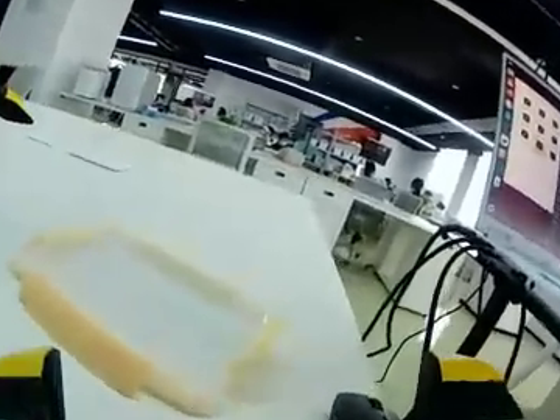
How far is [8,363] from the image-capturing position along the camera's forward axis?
0.069 metres

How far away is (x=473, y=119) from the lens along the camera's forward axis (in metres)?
4.612

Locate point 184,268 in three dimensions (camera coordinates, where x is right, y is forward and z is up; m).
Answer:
(-0.101, 0.334, -0.062)

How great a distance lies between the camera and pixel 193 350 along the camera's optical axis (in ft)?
0.715

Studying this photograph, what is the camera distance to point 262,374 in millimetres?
222

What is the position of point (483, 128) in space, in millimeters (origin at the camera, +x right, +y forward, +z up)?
(3454, 4645, 1356)

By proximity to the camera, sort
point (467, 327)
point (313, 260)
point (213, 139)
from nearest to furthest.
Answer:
point (313, 260), point (213, 139), point (467, 327)

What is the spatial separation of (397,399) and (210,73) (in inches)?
202.89

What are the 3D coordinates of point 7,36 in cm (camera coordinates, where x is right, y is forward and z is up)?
(-289.2, 225.3, 195.0)

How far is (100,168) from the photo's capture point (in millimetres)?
560

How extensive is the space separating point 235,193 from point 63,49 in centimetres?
298.7

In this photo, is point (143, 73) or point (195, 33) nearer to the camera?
point (143, 73)

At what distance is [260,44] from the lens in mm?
4988

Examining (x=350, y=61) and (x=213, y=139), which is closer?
(x=213, y=139)

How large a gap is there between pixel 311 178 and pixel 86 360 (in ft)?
8.216

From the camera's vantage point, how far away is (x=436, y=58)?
3.476m

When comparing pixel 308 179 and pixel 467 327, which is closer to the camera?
pixel 308 179

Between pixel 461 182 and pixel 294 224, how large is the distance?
530.5 centimetres

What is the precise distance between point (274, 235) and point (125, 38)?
5.823m

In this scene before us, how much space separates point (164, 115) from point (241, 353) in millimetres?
2947

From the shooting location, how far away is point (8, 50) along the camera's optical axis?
7.513 feet

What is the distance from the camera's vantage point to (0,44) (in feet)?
7.438

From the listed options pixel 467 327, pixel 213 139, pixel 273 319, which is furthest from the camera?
pixel 467 327
